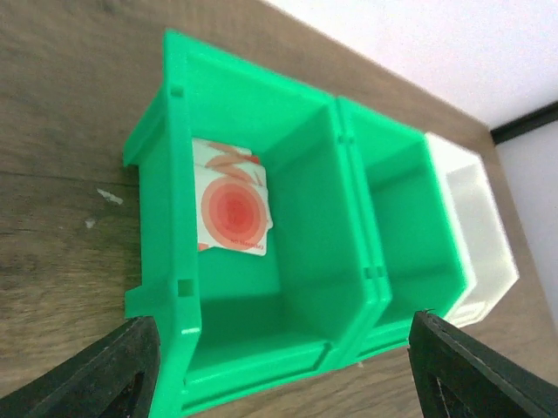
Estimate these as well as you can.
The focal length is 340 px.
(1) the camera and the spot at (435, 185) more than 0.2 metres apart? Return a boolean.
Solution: True
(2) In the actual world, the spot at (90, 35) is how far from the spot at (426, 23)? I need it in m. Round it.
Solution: About 0.39 metres, straight-line.
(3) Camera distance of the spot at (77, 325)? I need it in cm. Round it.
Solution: 17 centimetres.
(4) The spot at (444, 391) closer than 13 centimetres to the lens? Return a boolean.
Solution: True
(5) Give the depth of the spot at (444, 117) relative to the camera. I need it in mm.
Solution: It's about 580 millimetres away.
